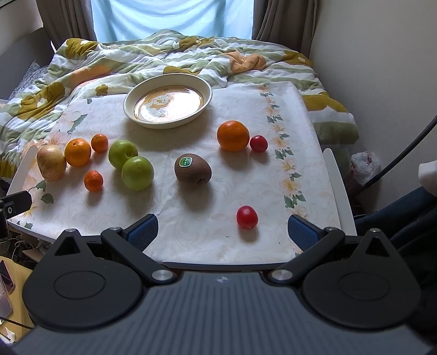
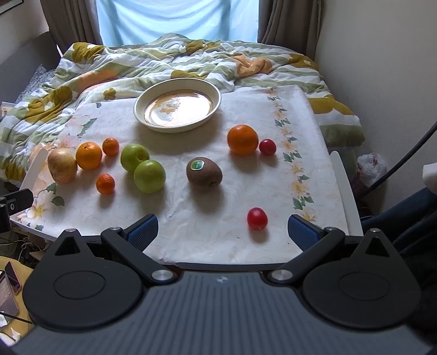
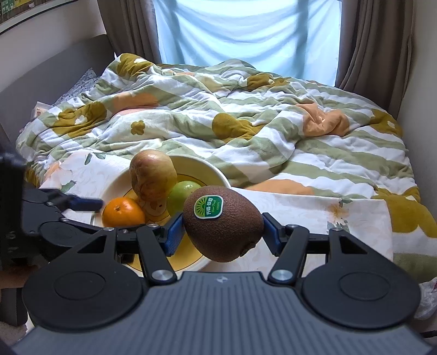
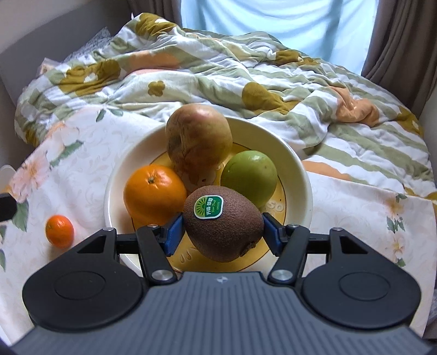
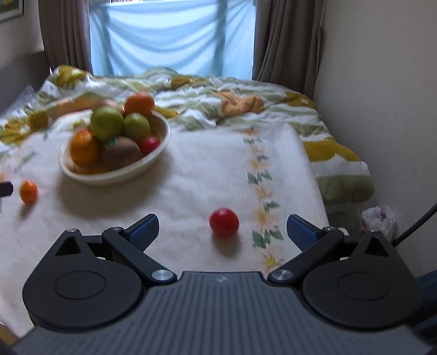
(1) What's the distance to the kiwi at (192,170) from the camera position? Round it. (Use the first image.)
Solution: About 29 cm.
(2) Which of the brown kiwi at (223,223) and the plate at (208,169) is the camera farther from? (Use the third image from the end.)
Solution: The plate is the more distant one.
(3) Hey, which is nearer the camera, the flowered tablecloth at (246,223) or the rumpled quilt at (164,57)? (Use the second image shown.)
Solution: The flowered tablecloth is in front.
